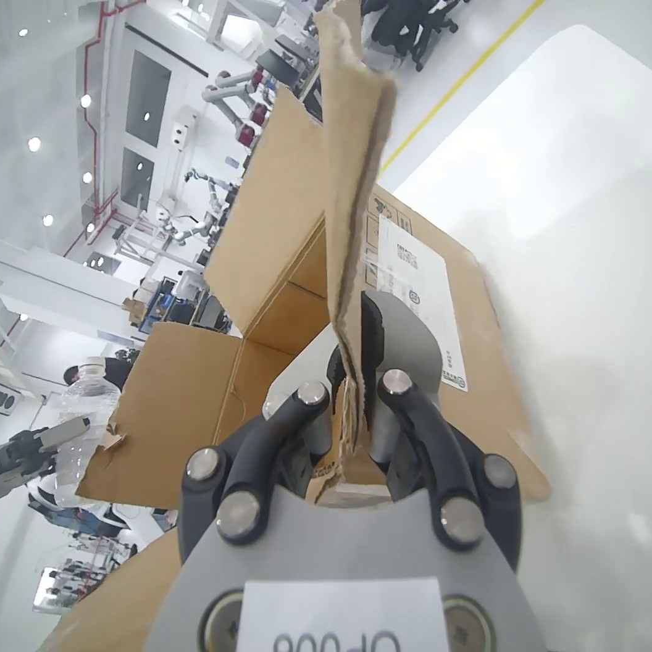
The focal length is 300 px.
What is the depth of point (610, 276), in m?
0.206
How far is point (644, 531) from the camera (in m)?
0.146
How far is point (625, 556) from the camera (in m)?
0.149
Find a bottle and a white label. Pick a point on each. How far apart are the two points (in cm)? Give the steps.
Bottle: pixel (92, 397), depth ≈ 35.6 cm
White label: pixel (394, 614), depth ≈ 5.3 cm
Offset across the image ≈ 33.0 cm
Depth offset = 35.6 − 5.3 = 30.3 cm
Distance = √(offset across the image² + depth offset²) = √(33.0² + 30.3²) = 44.8 cm
